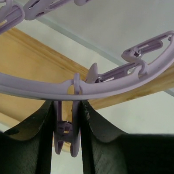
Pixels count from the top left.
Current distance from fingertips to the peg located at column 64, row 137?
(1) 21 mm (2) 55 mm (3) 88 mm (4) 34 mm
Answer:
4
